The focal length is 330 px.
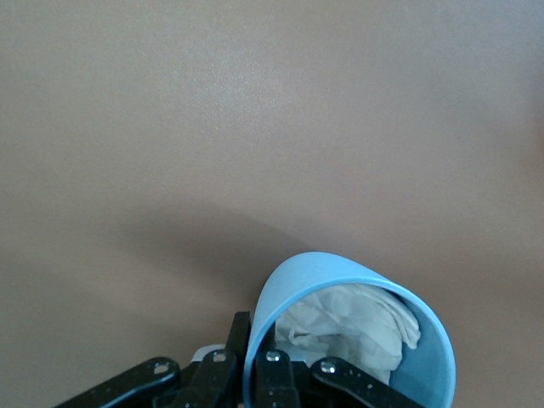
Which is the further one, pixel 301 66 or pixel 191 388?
pixel 301 66

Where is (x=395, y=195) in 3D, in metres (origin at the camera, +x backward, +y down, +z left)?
(-0.222, -0.009, -0.082)

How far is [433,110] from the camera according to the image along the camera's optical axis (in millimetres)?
215

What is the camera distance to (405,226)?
22.5 centimetres

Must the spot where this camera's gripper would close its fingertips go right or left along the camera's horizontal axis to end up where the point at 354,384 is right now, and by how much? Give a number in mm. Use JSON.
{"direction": "right", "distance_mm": 35}

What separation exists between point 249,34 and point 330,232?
0.136 metres

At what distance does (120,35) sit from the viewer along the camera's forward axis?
0.197m

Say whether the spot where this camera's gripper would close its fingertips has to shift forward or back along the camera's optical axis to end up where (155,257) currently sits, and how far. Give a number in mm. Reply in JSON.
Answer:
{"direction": "forward", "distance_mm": 53}

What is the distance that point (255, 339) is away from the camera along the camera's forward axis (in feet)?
0.400

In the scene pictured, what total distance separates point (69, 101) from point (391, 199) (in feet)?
0.703

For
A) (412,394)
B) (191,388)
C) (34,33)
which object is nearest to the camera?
(191,388)

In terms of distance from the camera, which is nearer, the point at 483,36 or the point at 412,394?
the point at 412,394

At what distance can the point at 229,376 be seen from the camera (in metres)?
0.108

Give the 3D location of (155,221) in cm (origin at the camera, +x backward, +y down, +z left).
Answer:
(-21.4, 0.9, 7.7)

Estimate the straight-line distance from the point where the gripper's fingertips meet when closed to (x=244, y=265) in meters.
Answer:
0.063

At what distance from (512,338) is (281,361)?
8.64 inches

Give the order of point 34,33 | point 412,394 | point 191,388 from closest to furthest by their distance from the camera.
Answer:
1. point 191,388
2. point 412,394
3. point 34,33

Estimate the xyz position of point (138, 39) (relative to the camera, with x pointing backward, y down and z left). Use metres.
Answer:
(-0.198, -0.102, 0.082)

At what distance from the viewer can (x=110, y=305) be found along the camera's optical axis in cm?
21.9

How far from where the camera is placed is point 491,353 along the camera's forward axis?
0.796 feet

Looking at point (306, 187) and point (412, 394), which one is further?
point (306, 187)

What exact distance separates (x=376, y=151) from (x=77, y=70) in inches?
7.60

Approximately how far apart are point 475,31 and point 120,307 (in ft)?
0.968

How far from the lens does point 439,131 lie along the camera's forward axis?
0.218 meters

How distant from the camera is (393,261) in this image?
0.228 metres

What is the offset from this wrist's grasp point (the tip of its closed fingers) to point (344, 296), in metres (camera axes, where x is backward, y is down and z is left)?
(0.015, -0.022, -0.042)

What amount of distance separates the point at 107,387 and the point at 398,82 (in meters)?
0.219
